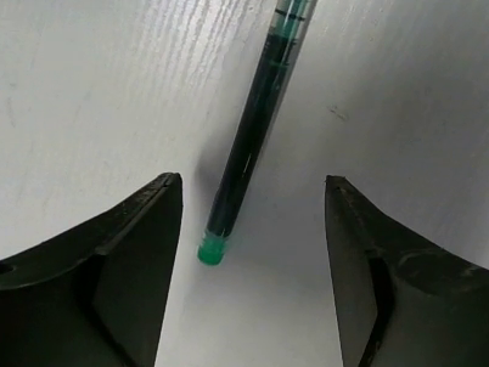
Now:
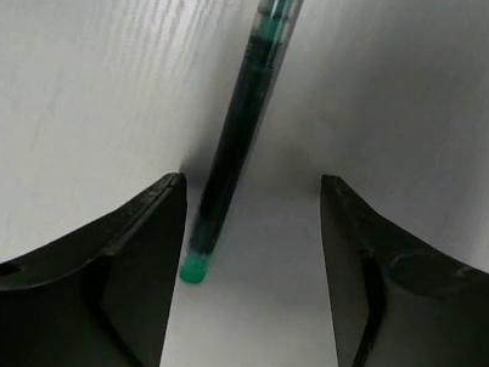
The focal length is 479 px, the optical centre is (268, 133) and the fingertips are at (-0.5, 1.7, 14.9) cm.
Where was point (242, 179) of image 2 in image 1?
[258, 166]
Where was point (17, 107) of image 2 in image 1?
[57, 98]
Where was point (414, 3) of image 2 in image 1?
[417, 6]
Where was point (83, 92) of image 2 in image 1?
[116, 85]
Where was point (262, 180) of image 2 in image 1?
[277, 168]
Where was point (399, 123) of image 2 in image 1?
[406, 117]
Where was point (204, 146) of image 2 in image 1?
[225, 134]
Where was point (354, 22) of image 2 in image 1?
[363, 23]
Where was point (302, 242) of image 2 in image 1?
[315, 228]
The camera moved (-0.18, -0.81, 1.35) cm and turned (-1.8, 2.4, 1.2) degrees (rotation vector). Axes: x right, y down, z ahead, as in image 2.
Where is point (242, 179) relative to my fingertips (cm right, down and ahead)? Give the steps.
In image 1: (258, 166)
Lens distortion: small
Without the rotation = (258, 166) rotated by (1.8, -2.4, -1.2) degrees = (238, 151)
Parallax in y = 151 − 179 = -28 px
Pixels from centre = 151 − 133 = 18 px
Depth = (focal length × move down − pixels from centre × move ahead) / parallax = (479 × (-0.81) − 18 × 1.35) / (-28) = (-387.99 − 24.3) / (-28) = -412.29 / (-28) = 14.7 cm
Right of the camera = (x − centre x) × depth / focal length = (242 − 268) × 14.7 / 479 = -0.8 cm
Down from the camera = (y − centre y) × depth / focal length = (179 − 133) × 14.7 / 479 = 1.4 cm
From the fingertips = (right, down, depth) − fingertips = (-0.8, 1.4, 14.7) − (-0.5, 1.7, 14.9) = (-0.3, -0.3, -0.2) cm
Would the fingertips close on that exact spot? yes
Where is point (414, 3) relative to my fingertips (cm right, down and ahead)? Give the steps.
In image 1: (417, 6)
Lens distortion: small
Without the rotation = (417, 6) rotated by (1.8, -2.4, -1.2) degrees = (394, -12)
Parallax in x = 394 − 414 = -20 px
Pixels from centre = 394 − 268 = 126 px
Depth = (focal length × move right − pixels from centre × move ahead) / parallax = (479 × (-0.18) − 126 × 1.35) / (-20) = (-86.22 − 170.1) / (-20) = -256.32 / (-20) = 12.8 cm
Right of the camera = (x − centre x) × depth / focal length = (414 − 268) × 12.8 / 479 = 3.9 cm
Down from the camera = (y − centre y) × depth / focal length = (3 − 133) × 12.8 / 479 = -3.5 cm
From the fingertips = (right, down, depth) − fingertips = (3.9, -3.5, 12.8) − (-0.5, 1.7, 14.9) = (4.4, -5.2, -2.1) cm
Would the fingertips close on that exact spot? no
